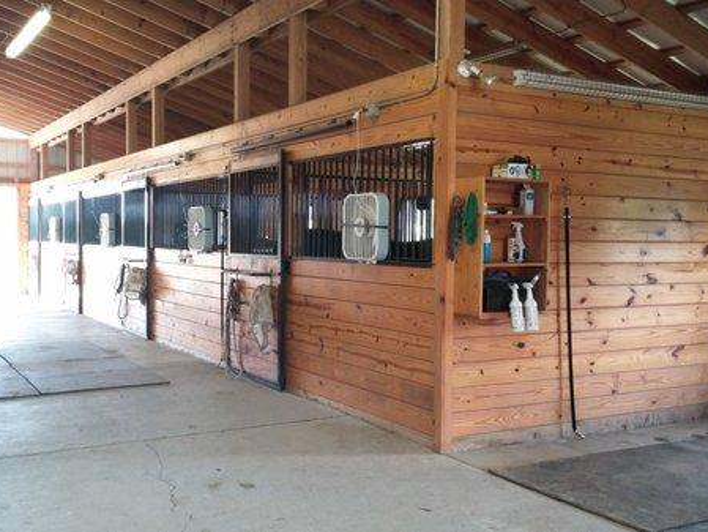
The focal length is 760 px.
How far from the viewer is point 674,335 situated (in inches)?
203

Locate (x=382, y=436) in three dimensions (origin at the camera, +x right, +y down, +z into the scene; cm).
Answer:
(17, 104, 461)

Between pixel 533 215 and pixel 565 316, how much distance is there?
74 cm

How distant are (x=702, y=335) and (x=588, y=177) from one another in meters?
1.51

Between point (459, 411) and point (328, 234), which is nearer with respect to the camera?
point (459, 411)

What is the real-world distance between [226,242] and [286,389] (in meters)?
1.66

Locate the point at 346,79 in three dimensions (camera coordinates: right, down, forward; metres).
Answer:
(-0.09, -2.01, 8.17)

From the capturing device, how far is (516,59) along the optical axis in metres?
6.55

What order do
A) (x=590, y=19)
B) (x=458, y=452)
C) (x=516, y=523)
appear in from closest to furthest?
1. (x=516, y=523)
2. (x=458, y=452)
3. (x=590, y=19)

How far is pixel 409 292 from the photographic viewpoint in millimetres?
4547

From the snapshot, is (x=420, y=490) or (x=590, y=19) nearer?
(x=420, y=490)

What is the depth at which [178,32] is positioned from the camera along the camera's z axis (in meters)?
7.57

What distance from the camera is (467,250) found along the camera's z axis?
13.7 ft

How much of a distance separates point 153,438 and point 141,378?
192 centimetres

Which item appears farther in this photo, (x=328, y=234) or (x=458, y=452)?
(x=328, y=234)

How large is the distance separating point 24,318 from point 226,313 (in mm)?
5336

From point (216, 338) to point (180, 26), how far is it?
3157mm

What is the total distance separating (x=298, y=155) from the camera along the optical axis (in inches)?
225

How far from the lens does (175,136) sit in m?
12.7

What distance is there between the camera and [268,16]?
6.17m

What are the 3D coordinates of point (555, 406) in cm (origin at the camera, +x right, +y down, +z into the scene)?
(123, 86, 465)

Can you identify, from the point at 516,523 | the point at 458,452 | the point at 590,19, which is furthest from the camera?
the point at 590,19

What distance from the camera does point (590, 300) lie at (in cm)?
475
